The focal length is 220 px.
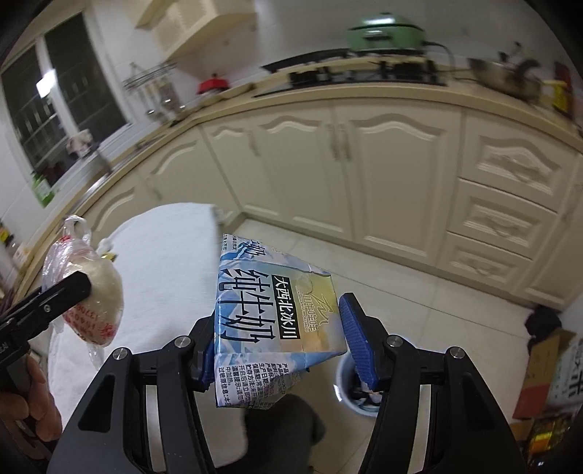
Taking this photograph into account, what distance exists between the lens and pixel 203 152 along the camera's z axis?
45.60 inches

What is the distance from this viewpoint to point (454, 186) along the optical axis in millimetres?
539

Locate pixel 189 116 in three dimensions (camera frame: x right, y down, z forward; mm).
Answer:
(-683, -871, 1315)

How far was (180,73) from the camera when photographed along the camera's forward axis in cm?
125.4

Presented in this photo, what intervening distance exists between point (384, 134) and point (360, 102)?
0.400ft

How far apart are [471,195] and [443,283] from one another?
48.8 cm

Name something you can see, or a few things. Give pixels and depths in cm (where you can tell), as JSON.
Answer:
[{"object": "flattened blue-and-white milk carton", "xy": [270, 321], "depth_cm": 8.7}, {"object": "cardboard box", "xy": [547, 368]}]

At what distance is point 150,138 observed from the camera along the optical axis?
4.177ft

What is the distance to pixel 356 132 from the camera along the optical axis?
63.7 centimetres

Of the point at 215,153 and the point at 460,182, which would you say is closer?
the point at 460,182

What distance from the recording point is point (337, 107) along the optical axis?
60.3cm

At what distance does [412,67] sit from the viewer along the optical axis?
483 mm

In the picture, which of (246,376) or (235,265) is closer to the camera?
(246,376)

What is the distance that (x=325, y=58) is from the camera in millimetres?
608

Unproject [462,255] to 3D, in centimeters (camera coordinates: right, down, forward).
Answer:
(69.9, 6.6, 68.4)

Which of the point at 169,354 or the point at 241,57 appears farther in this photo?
the point at 241,57

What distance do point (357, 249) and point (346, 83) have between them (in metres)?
0.777

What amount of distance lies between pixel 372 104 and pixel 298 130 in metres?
0.312
